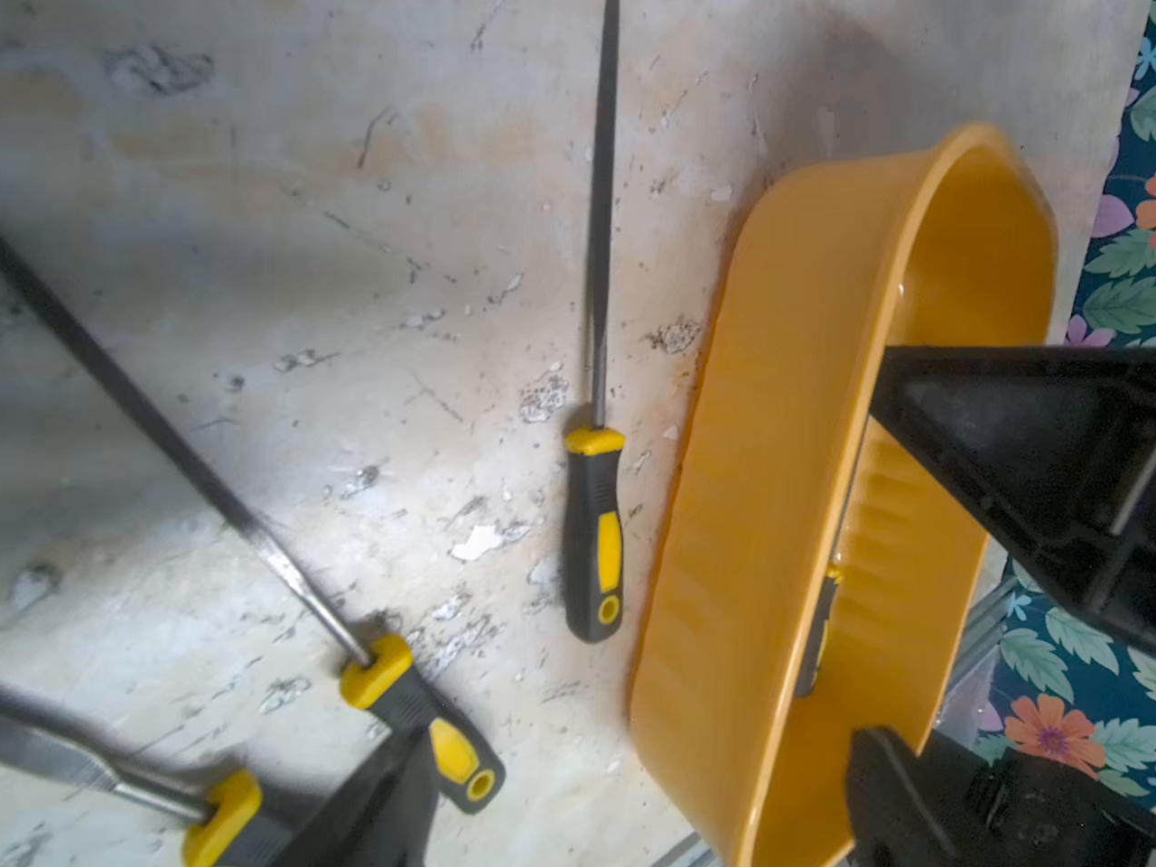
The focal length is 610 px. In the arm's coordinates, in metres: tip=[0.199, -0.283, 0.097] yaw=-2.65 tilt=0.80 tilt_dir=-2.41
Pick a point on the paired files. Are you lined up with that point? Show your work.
Paired files: at (386, 677)
Going straight down, the gripper lands at: (413, 555)
Gap right in the picture ≈ -0.014 m
Gap up in the picture ≈ -0.021 m
Picture right, in the arm's axes = (cos(yaw), sin(yaw)) = (cos(-2.65), sin(-2.65)) = (-0.882, -0.472)
Picture up, in the arm's axes = (-sin(yaw), cos(yaw)) = (0.472, -0.882)
Move = gap right * picture right + gap up * picture up = -0.014 * (-0.882, -0.472) + (-0.021) * (0.472, -0.882) = (0.002, 0.025) m
New position = tip + move = (0.199, -0.283) + (0.002, 0.025) = (0.201, -0.258) m
Length of the move = sqrt(0.002^2 + 0.025^2) = 0.025 m
Lined up (within 0.02 m)? 0.025 >= 0.02, so no
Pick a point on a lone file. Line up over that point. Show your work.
Lone file: at (594, 527)
Going straight down, the gripper lands at: (413, 555)
Gap right in the picture ≈ 0.046 m
Gap up in the picture ≈ -0.004 m
Picture right, in the arm's axes = (cos(yaw), sin(yaw)) = (cos(-2.65), sin(-2.65)) = (-0.882, -0.472)
Picture up, in the arm's axes = (-sin(yaw), cos(yaw)) = (0.472, -0.882)
Move = gap right * picture right + gap up * picture up = 0.046 * (-0.882, -0.472) + (-0.004) * (0.472, -0.882) = (-0.042, -0.018) m
New position = tip + move = (0.199, -0.283) + (-0.042, -0.018) = (0.157, -0.301) m
Length of the move = sqrt((-0.042)^2 + (-0.018)^2) = 0.046 m
Lined up before the move (within 0.02 m)? 0.046 >= 0.02, so no
